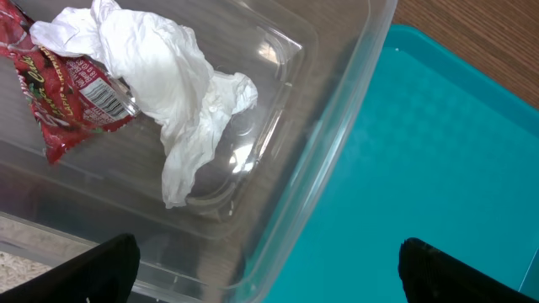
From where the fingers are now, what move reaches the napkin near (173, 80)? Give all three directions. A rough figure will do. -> Left by 6 cm, up by 4 cm and forward by 9 cm
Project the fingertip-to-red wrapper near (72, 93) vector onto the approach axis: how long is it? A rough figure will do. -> ~10 cm
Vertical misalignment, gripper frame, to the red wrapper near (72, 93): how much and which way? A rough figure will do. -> Up by 3 cm
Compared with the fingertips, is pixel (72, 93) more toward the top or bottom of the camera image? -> Top
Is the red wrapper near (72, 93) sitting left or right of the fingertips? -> Left
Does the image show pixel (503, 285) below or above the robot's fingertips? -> Below
